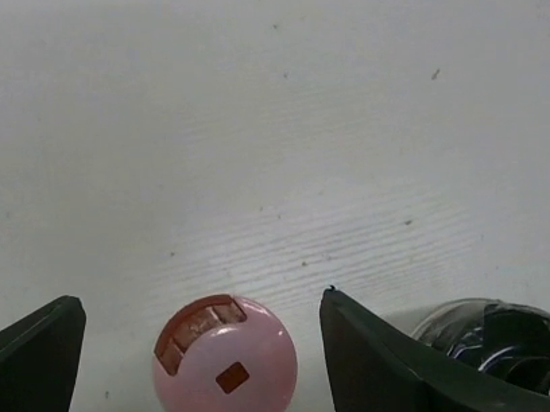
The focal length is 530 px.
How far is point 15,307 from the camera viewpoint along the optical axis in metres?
0.263

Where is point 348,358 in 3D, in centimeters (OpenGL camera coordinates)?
(1.6, -3.4, -11.8)

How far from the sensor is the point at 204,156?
0.295 m

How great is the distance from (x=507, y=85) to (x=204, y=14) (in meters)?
0.181

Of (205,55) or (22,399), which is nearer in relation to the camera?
(22,399)

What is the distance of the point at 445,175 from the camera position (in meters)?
0.304

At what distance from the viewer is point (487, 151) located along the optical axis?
0.311 metres

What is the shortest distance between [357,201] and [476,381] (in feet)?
0.700

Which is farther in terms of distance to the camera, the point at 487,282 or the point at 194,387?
the point at 487,282

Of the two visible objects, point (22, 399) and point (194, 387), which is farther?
point (194, 387)

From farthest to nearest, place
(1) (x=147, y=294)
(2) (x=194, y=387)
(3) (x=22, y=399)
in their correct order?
(1) (x=147, y=294)
(2) (x=194, y=387)
(3) (x=22, y=399)

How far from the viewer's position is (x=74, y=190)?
0.283 meters

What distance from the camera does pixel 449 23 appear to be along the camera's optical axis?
331 mm

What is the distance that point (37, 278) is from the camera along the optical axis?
0.268 metres

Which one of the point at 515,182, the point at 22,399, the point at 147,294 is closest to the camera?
the point at 22,399

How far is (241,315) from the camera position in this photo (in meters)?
0.168

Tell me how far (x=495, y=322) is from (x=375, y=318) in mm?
70

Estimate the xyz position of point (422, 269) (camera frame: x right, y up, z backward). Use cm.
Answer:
(7.7, -3.4, -28.9)

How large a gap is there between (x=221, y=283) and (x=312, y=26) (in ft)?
0.530

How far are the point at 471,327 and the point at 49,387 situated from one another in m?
0.128

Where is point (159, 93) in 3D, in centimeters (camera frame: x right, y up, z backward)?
(-6.6, 6.4, -30.3)

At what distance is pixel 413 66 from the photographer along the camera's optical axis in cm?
32.1

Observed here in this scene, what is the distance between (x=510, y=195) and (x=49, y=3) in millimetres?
289
